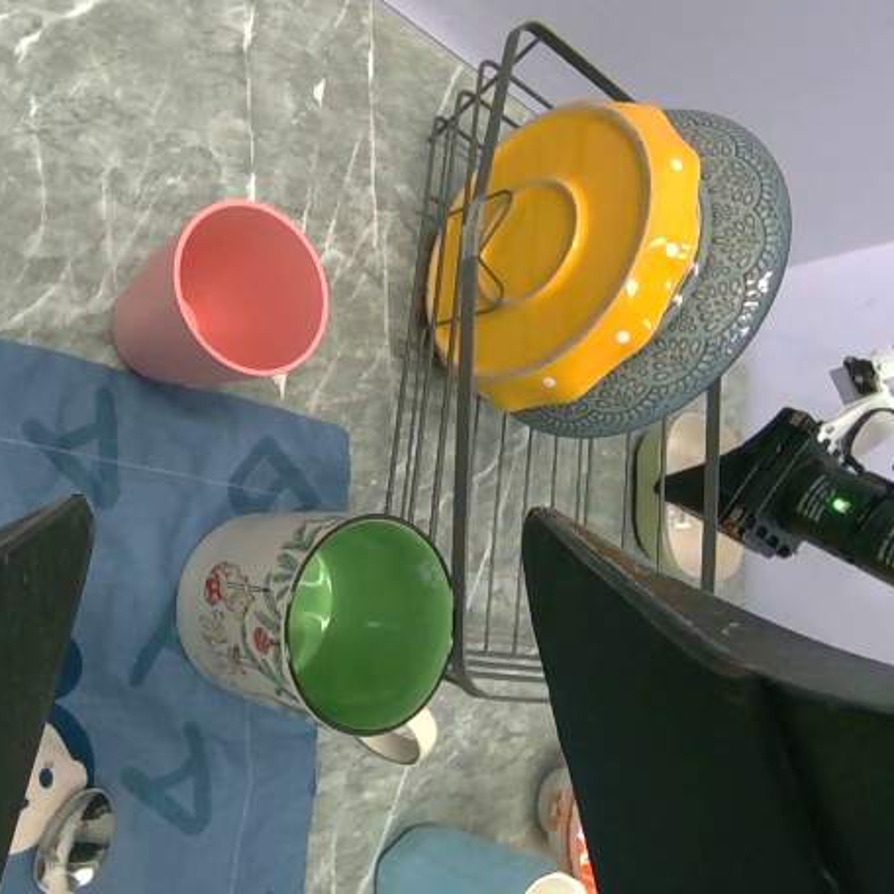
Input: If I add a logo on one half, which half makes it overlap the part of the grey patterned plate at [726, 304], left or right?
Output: Right.
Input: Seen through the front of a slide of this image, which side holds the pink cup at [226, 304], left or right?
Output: Left.
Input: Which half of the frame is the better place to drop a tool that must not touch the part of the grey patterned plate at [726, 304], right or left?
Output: Left.
